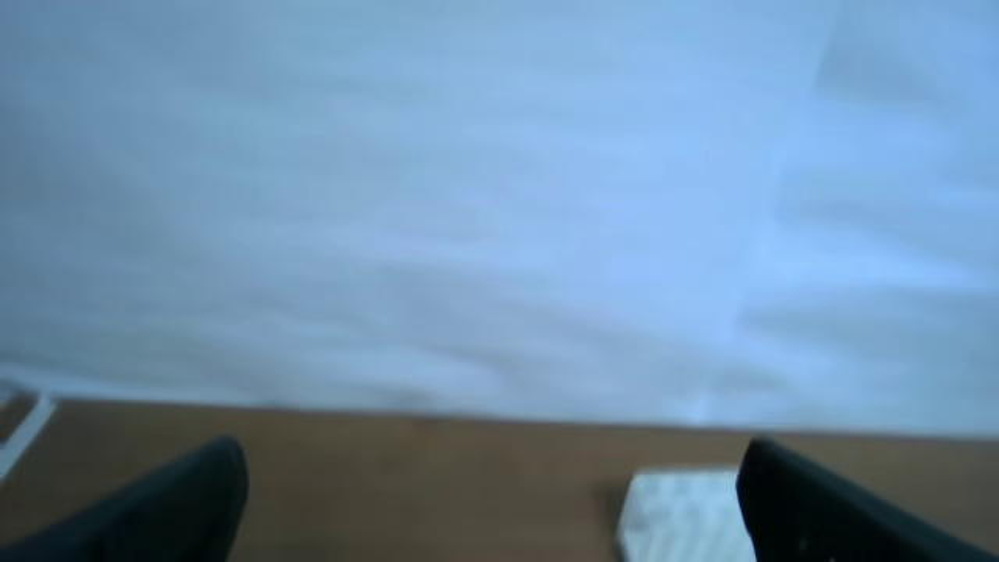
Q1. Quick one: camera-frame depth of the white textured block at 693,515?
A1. approximately 0.436 meters

